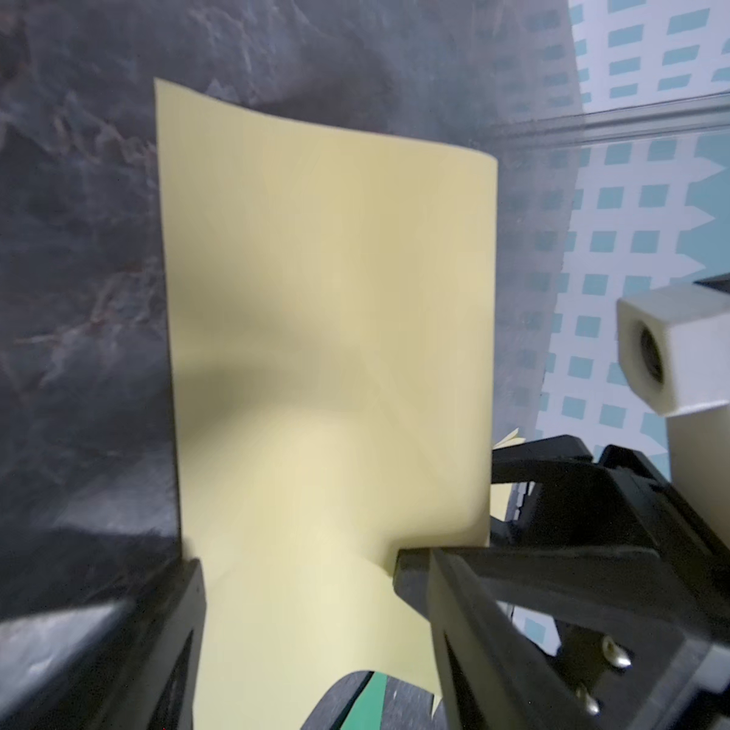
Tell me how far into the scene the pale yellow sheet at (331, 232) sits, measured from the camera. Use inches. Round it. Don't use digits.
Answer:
Four inches.
